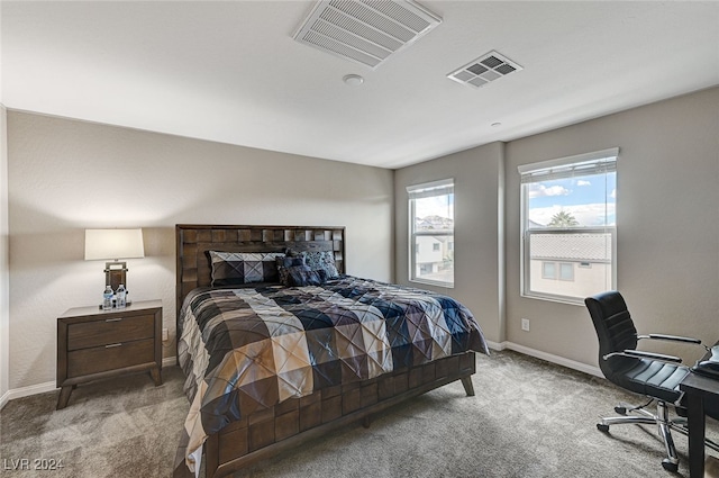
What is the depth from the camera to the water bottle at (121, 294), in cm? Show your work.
Edge pixels: (121, 283), (121, 308)
Real size across the line of sight ≈ 22.2 cm
Size in the image = 308 − 283 = 25 px
Focal length ≈ 320 px
Depth = focal length × real size / size in the image = 320 × 22.2 / 25 = 284.2 cm
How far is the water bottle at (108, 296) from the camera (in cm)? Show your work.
Edge pixels: (109, 285), (107, 309)
Real size across the line of sight ≈ 21.6 cm
Size in the image = √((109 − 107)² + (309 − 285)²) = 24 px
Depth = focal length × real size / size in the image = 320 × 21.6 / 24 = 288.0 cm
